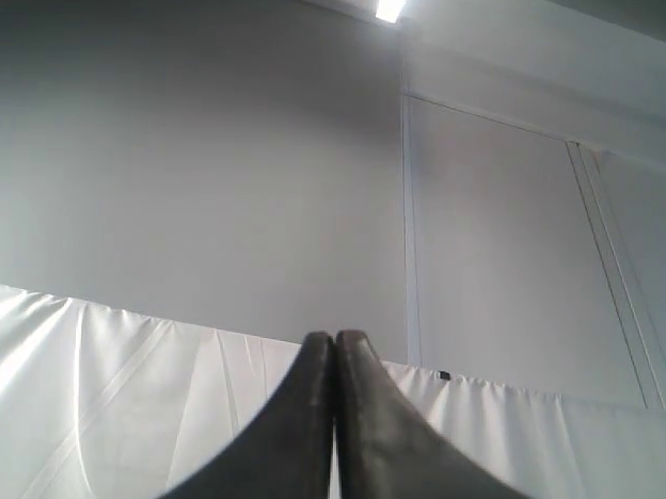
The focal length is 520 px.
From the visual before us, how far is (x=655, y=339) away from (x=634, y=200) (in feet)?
1.934

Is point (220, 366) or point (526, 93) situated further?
point (526, 93)

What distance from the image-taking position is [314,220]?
4.555 feet

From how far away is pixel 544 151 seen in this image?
1918 millimetres

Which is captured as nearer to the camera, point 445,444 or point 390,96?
point 445,444

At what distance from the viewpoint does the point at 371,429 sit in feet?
0.257

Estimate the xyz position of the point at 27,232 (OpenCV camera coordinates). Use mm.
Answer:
(-630, -35, 1096)

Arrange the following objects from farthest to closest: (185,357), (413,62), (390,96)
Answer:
(413,62), (390,96), (185,357)

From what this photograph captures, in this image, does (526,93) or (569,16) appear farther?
(526,93)

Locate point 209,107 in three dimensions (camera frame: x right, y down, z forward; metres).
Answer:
(-0.357, -0.413, 1.515)

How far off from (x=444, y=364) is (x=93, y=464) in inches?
29.42

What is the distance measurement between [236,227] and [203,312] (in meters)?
0.256

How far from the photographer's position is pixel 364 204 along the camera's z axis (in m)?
1.485

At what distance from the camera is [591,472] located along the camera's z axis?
112.9cm

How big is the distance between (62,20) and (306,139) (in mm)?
788

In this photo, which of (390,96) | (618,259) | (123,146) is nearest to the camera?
(123,146)

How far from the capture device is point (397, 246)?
144.0 centimetres

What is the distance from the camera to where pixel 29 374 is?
2.984ft

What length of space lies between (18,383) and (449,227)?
3.645ft

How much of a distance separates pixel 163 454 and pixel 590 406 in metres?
0.954

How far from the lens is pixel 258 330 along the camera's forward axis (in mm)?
1136

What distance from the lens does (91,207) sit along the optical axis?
3.890 feet

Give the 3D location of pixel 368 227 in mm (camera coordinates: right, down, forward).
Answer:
(98, -60, 1441)
